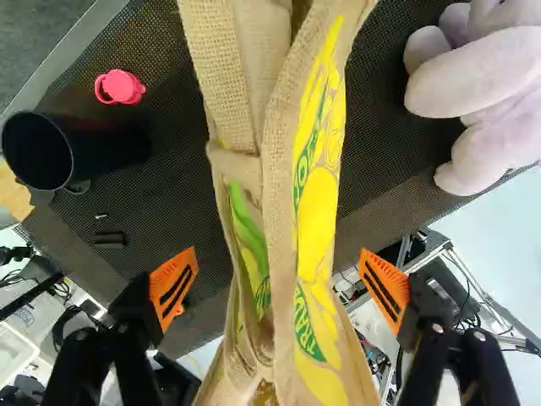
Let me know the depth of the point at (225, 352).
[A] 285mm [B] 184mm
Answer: [B]
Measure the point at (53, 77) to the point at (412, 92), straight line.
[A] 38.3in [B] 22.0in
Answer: [B]
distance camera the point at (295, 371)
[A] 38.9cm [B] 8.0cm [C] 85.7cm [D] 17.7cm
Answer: [D]
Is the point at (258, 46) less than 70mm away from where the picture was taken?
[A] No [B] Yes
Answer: [A]
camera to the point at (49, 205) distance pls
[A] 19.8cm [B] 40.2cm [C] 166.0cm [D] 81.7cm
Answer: [B]
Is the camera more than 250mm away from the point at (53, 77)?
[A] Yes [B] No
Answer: [A]
